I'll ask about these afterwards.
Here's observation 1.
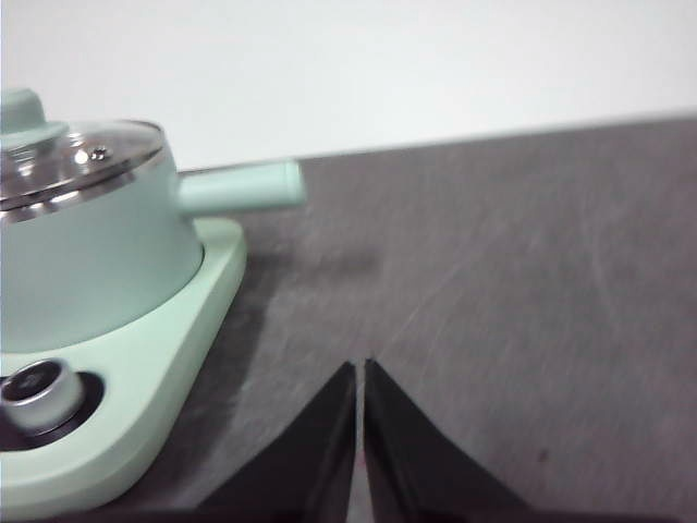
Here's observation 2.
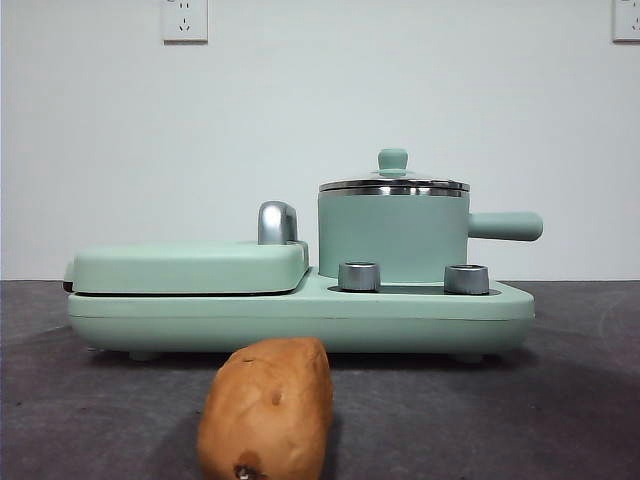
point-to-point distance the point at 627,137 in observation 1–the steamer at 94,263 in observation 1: 59.2 centimeters
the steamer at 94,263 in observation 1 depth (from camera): 27.5 centimeters
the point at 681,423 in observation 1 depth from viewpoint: 24.8 centimeters
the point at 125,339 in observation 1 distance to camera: 28.4 centimeters
